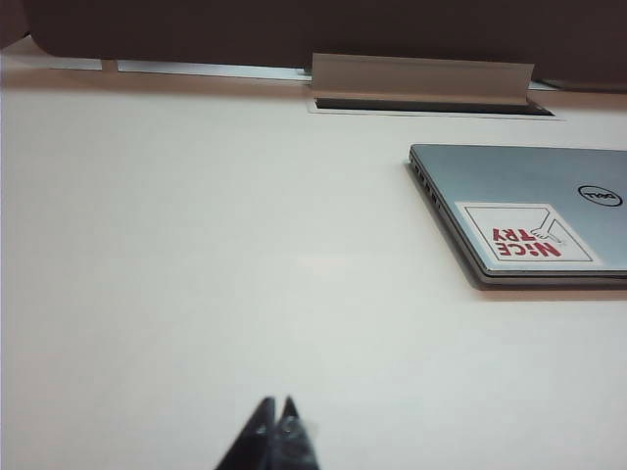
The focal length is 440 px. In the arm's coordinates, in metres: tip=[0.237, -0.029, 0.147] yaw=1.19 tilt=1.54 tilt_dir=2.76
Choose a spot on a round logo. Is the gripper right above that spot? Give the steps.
Round logo: at (598, 195)
Where the gripper would land: below the picture
Gap right in the picture ≈ 0.278 m
Gap up in the picture ≈ 0.331 m
Picture right, in the arm's axes = (cos(yaw), sin(yaw)) = (cos(1.19), sin(1.19)) = (0.372, 0.928)
Picture up, in the arm's axes = (-sin(yaw), cos(yaw)) = (-0.928, 0.372)
Move = gap right × picture right + gap up × picture up = 0.278 × (0.372, 0.928) + 0.331 × (-0.928, 0.372) = (-0.204, 0.381) m
Goal = tip + move = (0.237, -0.029) + (-0.204, 0.381) = (0.033, 0.352) m
Distance to move = √((-0.204)² + 0.381²) = 0.432 m
Lined up (within 0.02 m)? 0.432 ≥ 0.02, so no
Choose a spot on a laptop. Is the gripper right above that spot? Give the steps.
Laptop: at (534, 217)
Where the gripper would land: below the picture
Gap right in the picture ≈ 0.195 m
Gap up in the picture ≈ 0.279 m
Picture right, in the arm's axes = (cos(yaw), sin(yaw)) = (cos(1.19), sin(1.19)) = (0.372, 0.928)
Picture up, in the arm's axes = (-sin(yaw), cos(yaw)) = (-0.928, 0.372)
Move = gap right × picture right + gap up × picture up = 0.195 × (0.372, 0.928) + 0.279 × (-0.928, 0.372) = (-0.186, 0.285) m
Goal = tip + move = (0.237, -0.029) + (-0.186, 0.285) = (0.051, 0.256) m
Distance to move = √((-0.186)² + 0.285²) = 0.340 m
Lined up (within 0.02 m)? 0.340 ≥ 0.02, so no
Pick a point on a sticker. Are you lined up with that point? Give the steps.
Sticker: at (516, 232)
Where the gripper would land: below the picture
Gap right in the picture ≈ 0.172 m
Gap up in the picture ≈ 0.255 m
Picture right, in the arm's axes = (cos(yaw), sin(yaw)) = (cos(1.19), sin(1.19)) = (0.372, 0.928)
Picture up, in the arm's axes = (-sin(yaw), cos(yaw)) = (-0.928, 0.372)
Move = gap right × picture right + gap up × picture up = 0.172 × (0.372, 0.928) + 0.255 × (-0.928, 0.372) = (-0.173, 0.254) m
Goal = tip + move = (0.237, -0.029) + (-0.173, 0.254) = (0.064, 0.225) m
Distance to move = √((-0.173)² + 0.254²) = 0.307 m
Lined up (within 0.02 m)? 0.307 ≥ 0.02, so no
